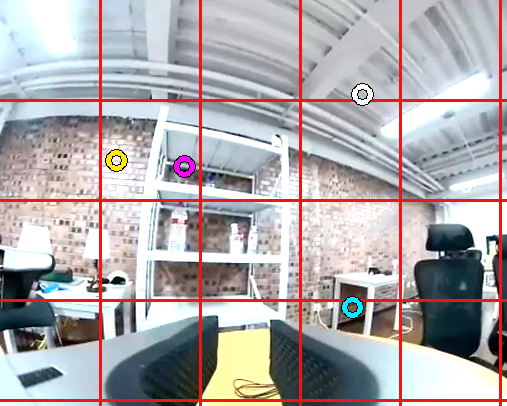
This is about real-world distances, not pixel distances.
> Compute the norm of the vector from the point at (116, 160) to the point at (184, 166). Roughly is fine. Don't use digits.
Sixty-six centimetres.
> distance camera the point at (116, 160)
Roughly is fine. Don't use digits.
One hundred fifty-one centimetres.
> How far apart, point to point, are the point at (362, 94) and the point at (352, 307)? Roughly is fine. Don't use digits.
Two hundred seventy-three centimetres.
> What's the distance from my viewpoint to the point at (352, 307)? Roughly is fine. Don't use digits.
Two hundred nine centimetres.
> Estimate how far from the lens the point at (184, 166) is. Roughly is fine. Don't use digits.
One hundred sixty-six centimetres.
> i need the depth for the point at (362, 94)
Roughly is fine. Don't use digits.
Two hundred centimetres.
